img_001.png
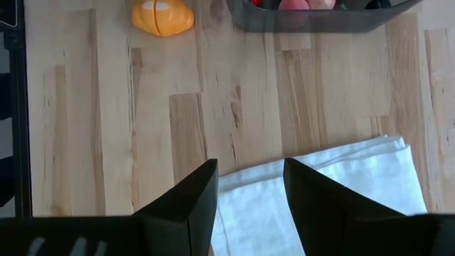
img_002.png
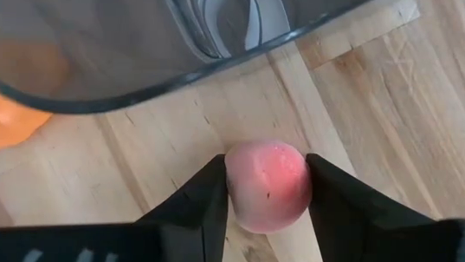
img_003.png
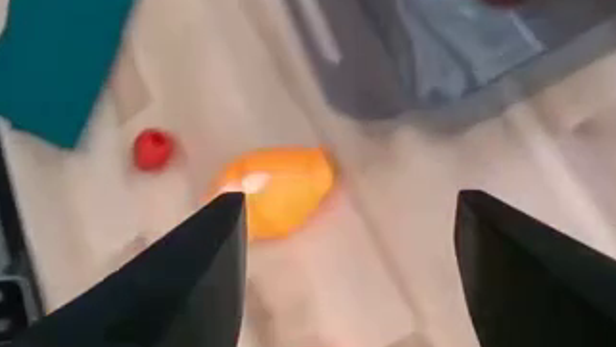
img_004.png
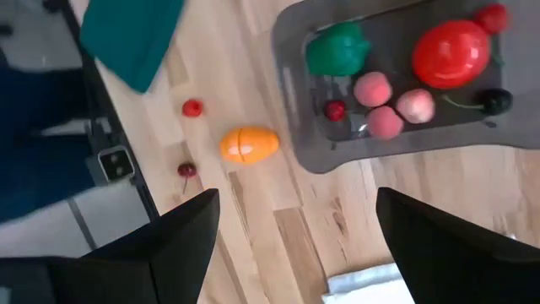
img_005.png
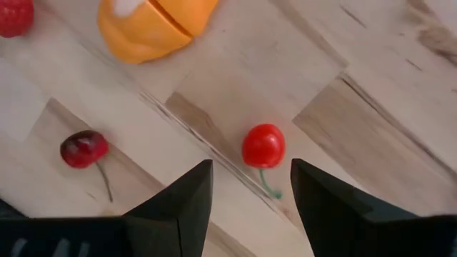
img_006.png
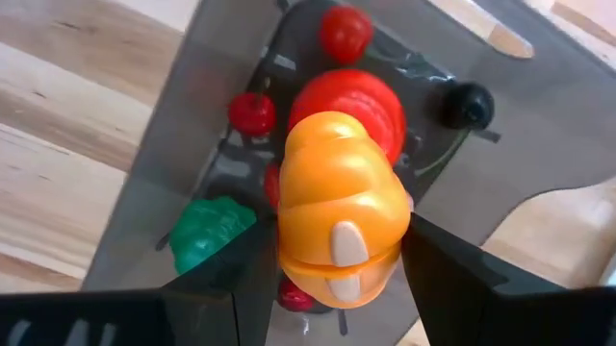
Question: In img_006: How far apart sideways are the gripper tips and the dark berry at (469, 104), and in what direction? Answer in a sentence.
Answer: I need to move sideways to line up with the dark berry at (469, 104), and the move is 65 mm to the right.

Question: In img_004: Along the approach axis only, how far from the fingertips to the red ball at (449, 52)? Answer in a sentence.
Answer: Along where the gripper points, the separation between its tips and the red ball at (449, 52) is 136 mm.

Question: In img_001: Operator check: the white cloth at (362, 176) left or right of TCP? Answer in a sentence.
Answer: To grasp the white cloth at (362, 176), the jaws have to slide right.

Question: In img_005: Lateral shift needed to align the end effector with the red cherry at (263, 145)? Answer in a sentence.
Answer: The left/right displacement of the red cherry at (263, 145) relative to the tool tip is 5 mm to the right.

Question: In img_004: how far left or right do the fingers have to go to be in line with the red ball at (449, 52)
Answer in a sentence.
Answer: For the fingers to line up with the red ball at (449, 52), the hand should shift 127 mm to the right.

